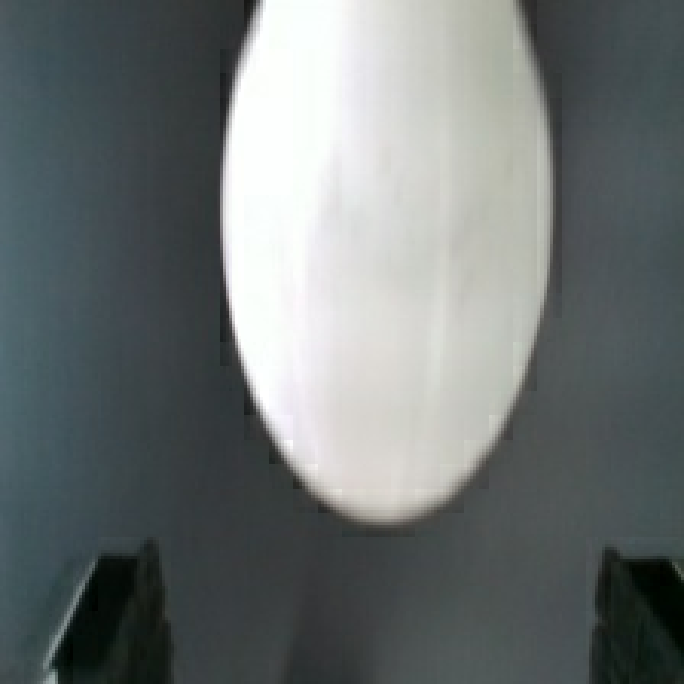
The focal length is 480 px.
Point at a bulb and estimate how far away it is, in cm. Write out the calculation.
Location: (386, 193)
Edges: (224, 262), (548, 262)
Apparent span = 548 - 224 = 324 px
Physical span: about 5.2 cm
Distance = focal length * physical span / apparent span = 480 * 5.2 / 324 = 7.7 cm
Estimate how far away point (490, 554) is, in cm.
14.1
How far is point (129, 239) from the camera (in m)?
0.124
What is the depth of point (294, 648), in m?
0.143
